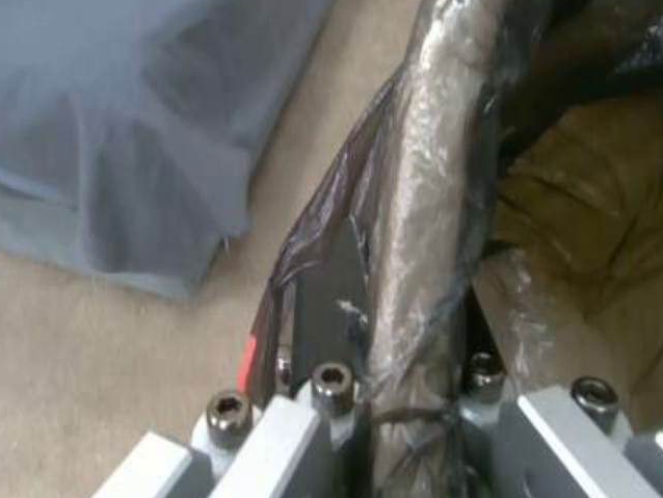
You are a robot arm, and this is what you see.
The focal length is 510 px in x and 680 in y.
**Which one's nearer, point 95,183 or point 19,292?**
Point 95,183 is nearer.

**Is point 372,6 further back in the scene than point 149,413?**
Yes.

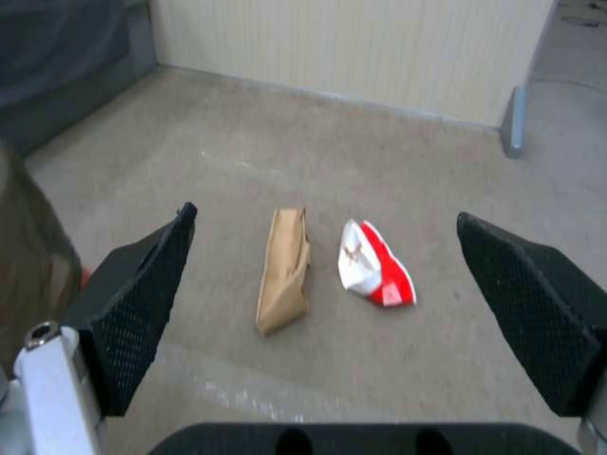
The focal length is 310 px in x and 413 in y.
**Which one's nearer, point 255,248 or point 448,182?**
Point 255,248 is nearer.

**Is point 444,227 further back in the scene than point 514,63?**
No.

